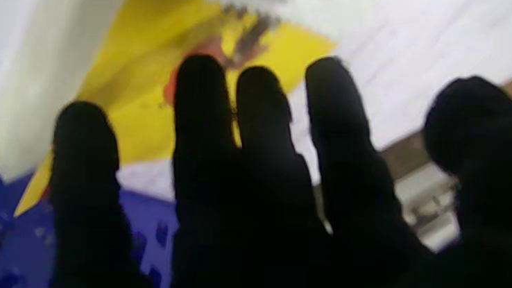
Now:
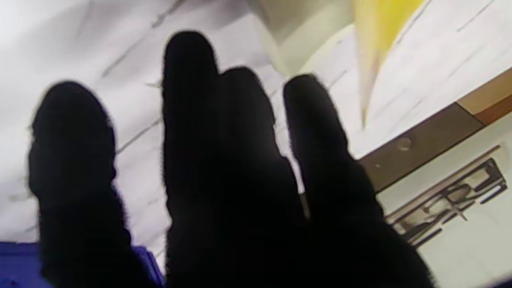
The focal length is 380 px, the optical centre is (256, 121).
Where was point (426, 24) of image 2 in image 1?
[448, 29]
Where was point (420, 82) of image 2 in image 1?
[435, 81]
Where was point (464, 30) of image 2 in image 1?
[477, 36]
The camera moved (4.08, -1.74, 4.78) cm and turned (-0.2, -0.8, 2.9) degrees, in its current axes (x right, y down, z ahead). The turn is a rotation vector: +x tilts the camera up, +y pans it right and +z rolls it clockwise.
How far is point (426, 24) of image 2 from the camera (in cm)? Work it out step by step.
In image 1: (448, 29)
Lens distortion: small
Without the rotation = (448, 29) rotated by (0.2, 0.8, -2.9) degrees = (450, 17)
Shift in x = 450 - 426 = 24 px
Pixels from centre = 450 - 256 = 194 px
Depth = (focal length * move right - pixels from centre * move ahead) / shift = (380 * 4.08 - 194 * 4.78) / 24 = (1550.4 - 927.32) / 24 = 623.08 / 24 = 26.0 cm
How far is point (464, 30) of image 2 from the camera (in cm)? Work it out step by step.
In image 1: (477, 36)
Lens distortion: small
Without the rotation = (477, 36) rotated by (0.2, 0.8, -2.9) degrees = (480, 23)
Shift in x = 480 - 464 = 16 px
Pixels from centre = 480 - 256 = 224 px
Depth = (focal length * move right - pixels from centre * move ahead) / shift = (380 * 4.08 - 224 * 4.78) / 16 = (1550.4 - 1070.72) / 16 = 479.68 / 16 = 30.0 cm
